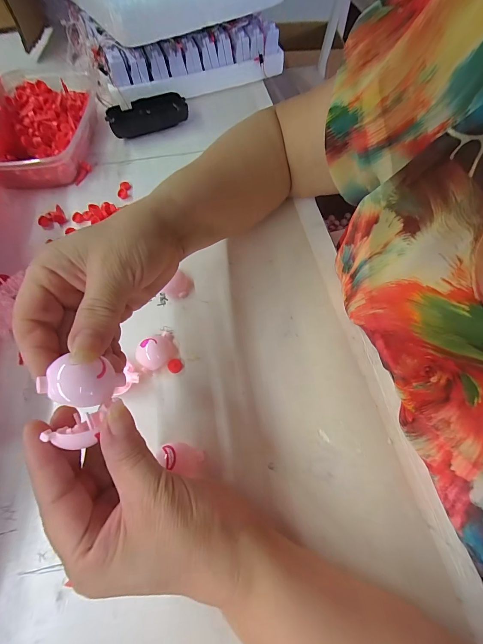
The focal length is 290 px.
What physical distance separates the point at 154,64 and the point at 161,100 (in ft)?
0.153

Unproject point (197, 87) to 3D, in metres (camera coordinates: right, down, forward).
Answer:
(-0.068, -0.365, 0.454)

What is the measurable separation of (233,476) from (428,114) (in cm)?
28.2

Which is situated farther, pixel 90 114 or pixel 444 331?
pixel 90 114

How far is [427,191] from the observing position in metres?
0.196

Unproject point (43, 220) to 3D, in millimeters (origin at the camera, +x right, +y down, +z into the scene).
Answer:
(-233, -120, 343)

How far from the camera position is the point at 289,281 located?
0.304m

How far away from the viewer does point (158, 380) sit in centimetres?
25.8

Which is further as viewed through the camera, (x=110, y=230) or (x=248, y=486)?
(x=248, y=486)

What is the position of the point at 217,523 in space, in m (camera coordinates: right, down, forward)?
(-0.013, 0.105, 0.152)

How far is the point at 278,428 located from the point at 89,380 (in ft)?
0.501

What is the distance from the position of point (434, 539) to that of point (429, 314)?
15.7 centimetres

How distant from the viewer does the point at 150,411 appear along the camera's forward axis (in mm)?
247

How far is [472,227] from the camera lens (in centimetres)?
18.0

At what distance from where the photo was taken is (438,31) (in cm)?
16.7

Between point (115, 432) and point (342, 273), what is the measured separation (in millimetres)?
231

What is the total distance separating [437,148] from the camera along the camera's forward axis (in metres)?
0.175

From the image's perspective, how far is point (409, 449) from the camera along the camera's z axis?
229 millimetres

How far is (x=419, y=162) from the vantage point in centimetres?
18.5

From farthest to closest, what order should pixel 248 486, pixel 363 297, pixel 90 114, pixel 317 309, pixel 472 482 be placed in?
pixel 90 114, pixel 317 309, pixel 363 297, pixel 248 486, pixel 472 482

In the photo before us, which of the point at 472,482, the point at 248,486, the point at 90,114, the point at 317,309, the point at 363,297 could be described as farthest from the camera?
the point at 90,114

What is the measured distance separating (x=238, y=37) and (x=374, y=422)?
54.4 cm

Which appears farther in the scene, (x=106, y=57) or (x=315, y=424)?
(x=106, y=57)
